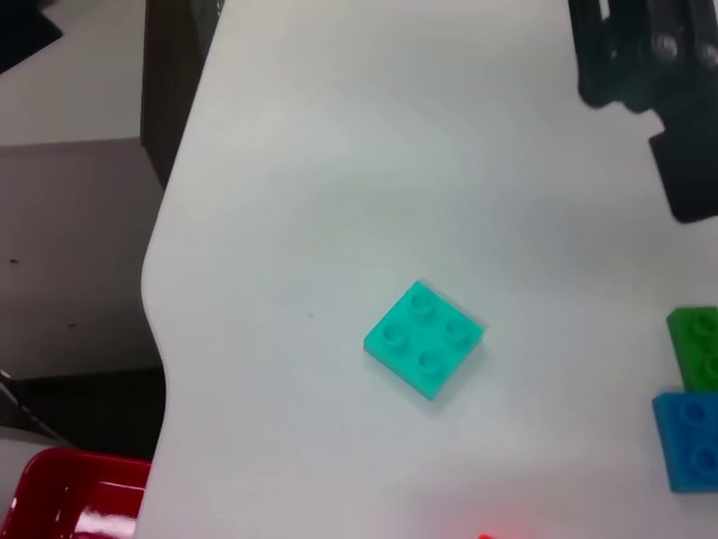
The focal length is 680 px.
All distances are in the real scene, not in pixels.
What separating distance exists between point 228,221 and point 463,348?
0.345ft

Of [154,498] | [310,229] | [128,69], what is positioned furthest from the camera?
[128,69]

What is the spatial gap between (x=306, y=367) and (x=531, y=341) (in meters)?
0.081

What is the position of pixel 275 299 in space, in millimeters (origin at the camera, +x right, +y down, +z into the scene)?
(-34, 9, 254)

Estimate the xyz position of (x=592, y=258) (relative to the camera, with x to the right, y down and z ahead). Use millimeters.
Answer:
(87, -6, 261)

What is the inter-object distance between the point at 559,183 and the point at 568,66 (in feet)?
0.208

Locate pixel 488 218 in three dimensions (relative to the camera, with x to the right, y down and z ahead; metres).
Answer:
(0.049, -0.022, 0.270)

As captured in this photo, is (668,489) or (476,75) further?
(476,75)

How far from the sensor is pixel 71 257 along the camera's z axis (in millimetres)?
678

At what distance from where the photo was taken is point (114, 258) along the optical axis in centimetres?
69.0

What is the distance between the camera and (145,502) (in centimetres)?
22.1

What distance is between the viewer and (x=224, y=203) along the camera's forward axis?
273 mm

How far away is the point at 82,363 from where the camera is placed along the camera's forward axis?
91.1 centimetres

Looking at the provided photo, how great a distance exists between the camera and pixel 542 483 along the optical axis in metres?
0.224

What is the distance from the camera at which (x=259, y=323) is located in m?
0.249

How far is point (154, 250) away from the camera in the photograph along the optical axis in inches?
10.34

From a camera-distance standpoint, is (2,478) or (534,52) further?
(2,478)

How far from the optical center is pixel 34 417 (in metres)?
0.964

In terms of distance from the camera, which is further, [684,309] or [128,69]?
[128,69]

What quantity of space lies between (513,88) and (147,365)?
0.768 metres

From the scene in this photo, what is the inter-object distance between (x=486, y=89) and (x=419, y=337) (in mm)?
126

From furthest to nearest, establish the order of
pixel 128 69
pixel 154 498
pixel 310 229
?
pixel 128 69 > pixel 310 229 > pixel 154 498

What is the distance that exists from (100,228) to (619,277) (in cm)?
51.7
